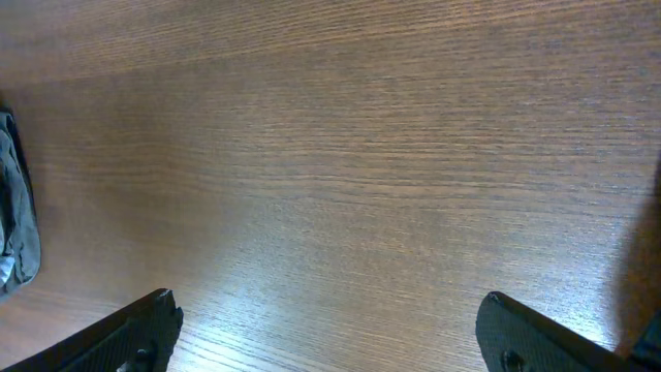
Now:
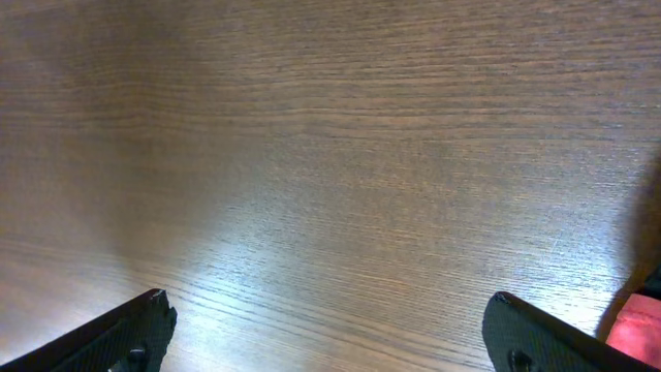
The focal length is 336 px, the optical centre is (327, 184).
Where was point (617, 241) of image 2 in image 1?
[603, 308]
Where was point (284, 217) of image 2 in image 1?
[289, 273]
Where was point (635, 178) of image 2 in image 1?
[614, 250]
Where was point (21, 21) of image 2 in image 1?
[57, 86]
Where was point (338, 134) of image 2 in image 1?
[341, 199]
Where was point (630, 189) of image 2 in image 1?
[611, 260]
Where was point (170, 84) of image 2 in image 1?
[188, 146]
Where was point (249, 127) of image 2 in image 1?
[259, 189]
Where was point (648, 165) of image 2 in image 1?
[624, 239]
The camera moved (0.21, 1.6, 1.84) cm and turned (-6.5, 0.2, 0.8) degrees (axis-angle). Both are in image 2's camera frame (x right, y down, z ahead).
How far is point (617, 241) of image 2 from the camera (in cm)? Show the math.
Same point in image 1: (603, 308)
Lens distortion: small
Without the rotation = (603, 308) rotated by (6.5, -0.2, -0.8) degrees = (593, 262)
Disparity in x = 593 - 617 = -24 px
Pixels from centre = 593 - 327 = 266 px
Depth = (focal length * move right - pixels from centre * move ahead) / disparity = (336 * 0.21 - 266 * 1.84) / (-24) = (70.56 - 489.44) / (-24) = -418.88 / (-24) = 17.5 cm
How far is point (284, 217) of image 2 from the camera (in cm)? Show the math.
Same point in image 1: (289, 273)
Lens distortion: small
Without the rotation = (289, 273) rotated by (6.5, -0.2, -0.8) degrees = (290, 234)
Disparity in y = 234 - 217 = 17 px
Pixels from centre = 234 - 184 = 50 px
Depth = (focal length * move down - pixels from centre * move ahead) / disparity = (336 * 1.6 - 50 * 1.84) / 17 = (537.6 - 92) / 17 = 445.6 / 17 = 26.2 cm
